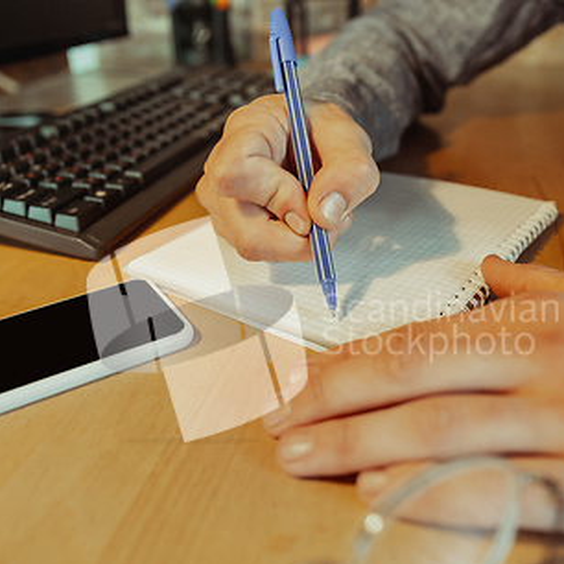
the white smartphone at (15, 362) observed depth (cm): 27.1
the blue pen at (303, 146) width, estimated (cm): 0.7
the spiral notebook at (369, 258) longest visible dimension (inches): 7.9
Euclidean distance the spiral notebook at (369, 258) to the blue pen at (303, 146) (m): 0.062
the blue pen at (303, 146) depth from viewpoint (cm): 30.8
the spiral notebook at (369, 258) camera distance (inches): 12.9
